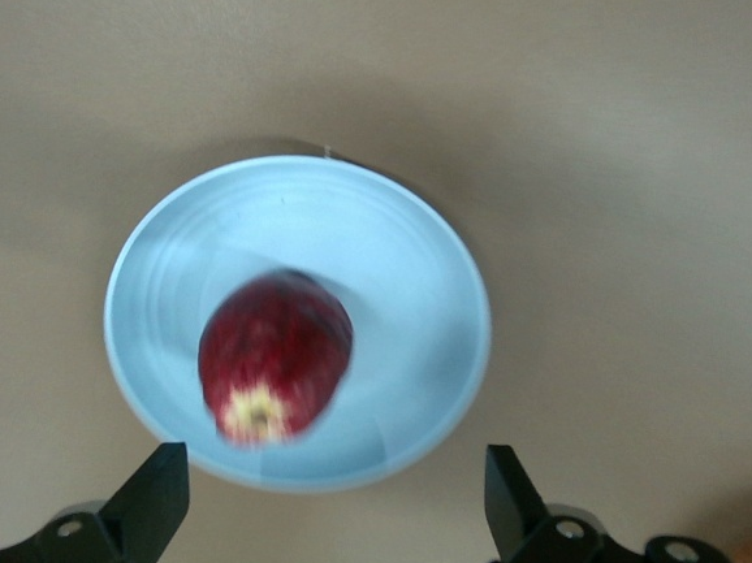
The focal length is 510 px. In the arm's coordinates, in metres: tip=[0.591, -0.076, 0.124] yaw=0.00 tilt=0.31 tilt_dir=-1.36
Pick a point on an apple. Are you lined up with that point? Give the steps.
Apple: at (275, 358)
Spot straight below the gripper: (334, 357)
Error right in the image ~ -0.025 m
Error up in the image ~ 0.009 m
Image right, in the arm's axes = (cos(yaw), sin(yaw)) = (cos(0.00), sin(0.00)) = (1.000, 0.000)
Image up, in the arm's axes = (-sin(yaw), cos(yaw)) = (0.000, 1.000)
Move = error right * image right + error up * image up = -0.025 * (1.000, 0.000) + 0.009 * (0.000, 1.000) = (-0.025, 0.009) m
New position = tip + move = (0.591, -0.076) + (-0.025, 0.009) = (0.566, -0.067) m
Length of the move = sqrt((-0.025)**2 + 0.009**2) = 0.027 m
Lined up (within 0.02 m)? 0.027 >= 0.02, so no
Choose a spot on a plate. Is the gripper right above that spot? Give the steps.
Plate: at (403, 265)
Spot straight below the gripper: (334, 357)
Error right in the image ~ 0.039 m
Error up in the image ~ 0.024 m
Image right, in the arm's axes = (cos(yaw), sin(yaw)) = (cos(0.00), sin(0.00)) = (1.000, 0.000)
Image up, in the arm's axes = (-sin(yaw), cos(yaw)) = (0.000, 1.000)
Move = error right * image right + error up * image up = 0.039 * (1.000, 0.000) + 0.024 * (0.000, 1.000) = (0.039, 0.024) m
New position = tip + move = (0.591, -0.076) + (0.039, 0.024) = (0.630, -0.052) m
Length of the move = sqrt(0.039**2 + 0.024**2) = 0.046 m
Lined up (within 0.02 m)? 0.046 >= 0.02, so no
